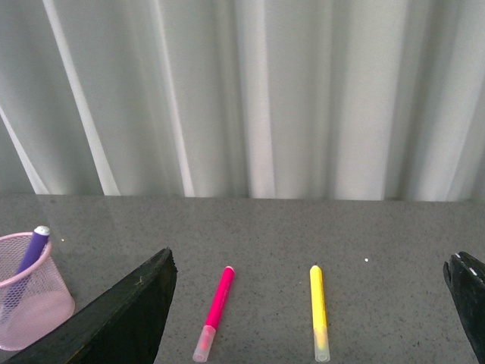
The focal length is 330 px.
- If the cup at (10, 290) is tapped gently on its right side as the camera sees it, so it shifts a bit, are the pink pen at (214, 311) and the cup at (10, 290) further apart or closer together afterwards?
a. closer together
b. further apart
- b
- Splitting the image with a vertical line between the cup at (10, 290) and the pink pen at (214, 311), is the pink pen at (214, 311) in the left or right part?
a. left
b. right
- b
